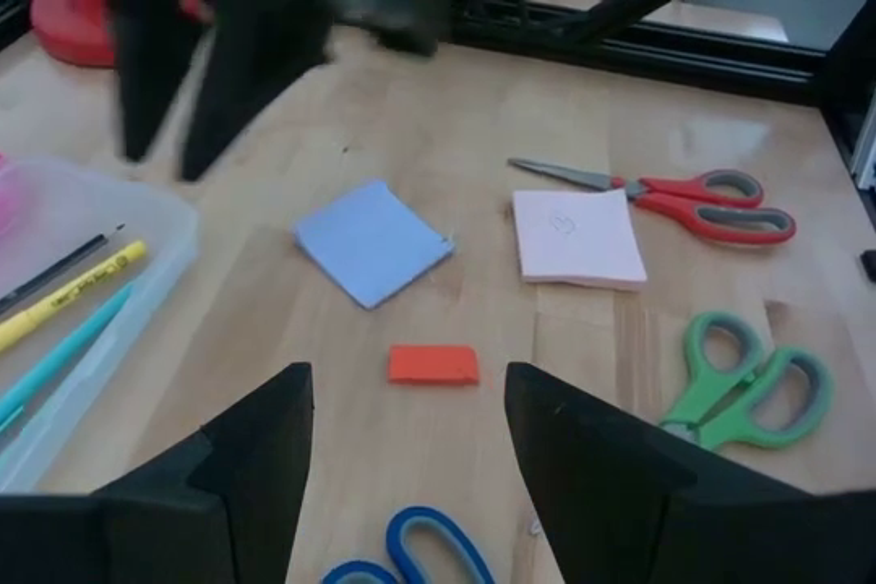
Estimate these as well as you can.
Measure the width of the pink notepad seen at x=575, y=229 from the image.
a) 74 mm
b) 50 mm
a)
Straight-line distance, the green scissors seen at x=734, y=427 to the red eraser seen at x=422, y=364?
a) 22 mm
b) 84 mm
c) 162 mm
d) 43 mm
c)
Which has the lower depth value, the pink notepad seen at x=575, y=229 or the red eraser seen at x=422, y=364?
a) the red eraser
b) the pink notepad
a)
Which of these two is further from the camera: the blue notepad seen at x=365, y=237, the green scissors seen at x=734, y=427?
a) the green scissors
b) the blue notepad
b)
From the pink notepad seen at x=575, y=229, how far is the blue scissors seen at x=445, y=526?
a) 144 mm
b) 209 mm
b)
